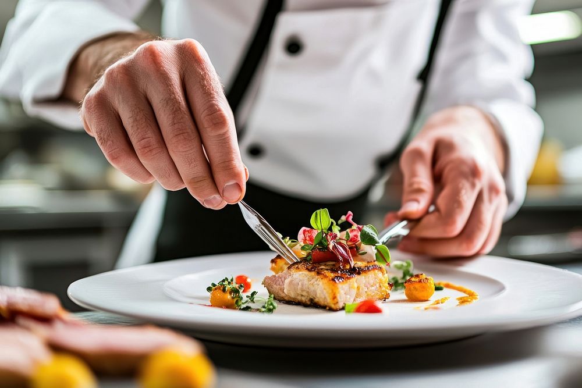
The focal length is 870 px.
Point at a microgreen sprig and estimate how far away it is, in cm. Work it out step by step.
Pixel: (247, 298)
Edges: (212, 283), (276, 309)
Size in the image = √((276 - 212)² + (309 - 283)²) = 69 px
Actual size ≈ 4.2 cm
Depth = focal length × actual size / size in the image = 870 × 4.2 / 69 = 53.0 cm
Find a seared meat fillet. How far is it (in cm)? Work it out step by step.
Pixel: (327, 283)
Edges: (263, 283), (390, 284)
Size in the image = √((390 - 263)² + (284 - 283)²) = 127 px
Actual size ≈ 7.9 cm
Depth = focal length × actual size / size in the image = 870 × 7.9 / 127 = 54.1 cm
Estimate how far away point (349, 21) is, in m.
0.800
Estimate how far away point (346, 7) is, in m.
0.812
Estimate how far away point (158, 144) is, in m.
0.516
